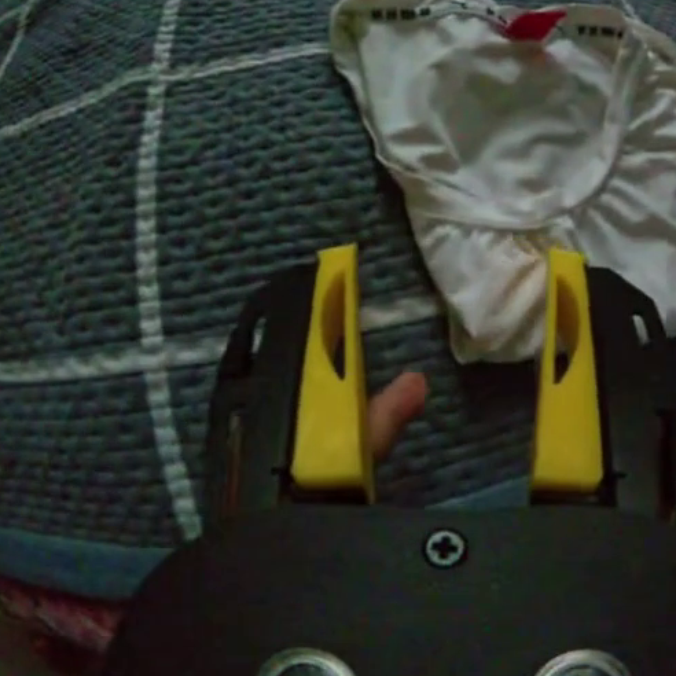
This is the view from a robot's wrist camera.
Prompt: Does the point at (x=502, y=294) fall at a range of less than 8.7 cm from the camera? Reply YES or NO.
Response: NO

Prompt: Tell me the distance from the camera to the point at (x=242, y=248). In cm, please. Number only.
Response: 21.4

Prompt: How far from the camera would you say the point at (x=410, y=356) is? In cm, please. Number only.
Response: 20.4

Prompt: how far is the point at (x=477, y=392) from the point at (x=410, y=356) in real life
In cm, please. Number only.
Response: 4.2

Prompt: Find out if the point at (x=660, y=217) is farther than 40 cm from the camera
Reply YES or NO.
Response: NO

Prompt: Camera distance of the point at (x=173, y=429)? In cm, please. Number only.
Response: 20.9

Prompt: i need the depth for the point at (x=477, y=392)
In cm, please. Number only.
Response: 20.1

